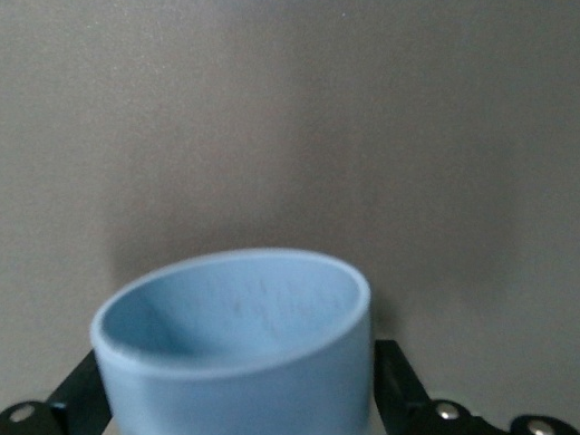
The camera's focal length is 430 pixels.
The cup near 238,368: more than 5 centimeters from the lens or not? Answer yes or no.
Yes.
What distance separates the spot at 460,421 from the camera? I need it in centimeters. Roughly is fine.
10 centimeters.
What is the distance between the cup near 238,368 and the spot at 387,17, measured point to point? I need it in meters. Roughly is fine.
0.15 meters.
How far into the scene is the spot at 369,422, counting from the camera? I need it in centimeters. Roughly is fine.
17 centimeters.
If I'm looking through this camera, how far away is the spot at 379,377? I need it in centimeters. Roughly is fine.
14 centimeters.
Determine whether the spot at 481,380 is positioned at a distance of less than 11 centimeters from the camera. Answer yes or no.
No.
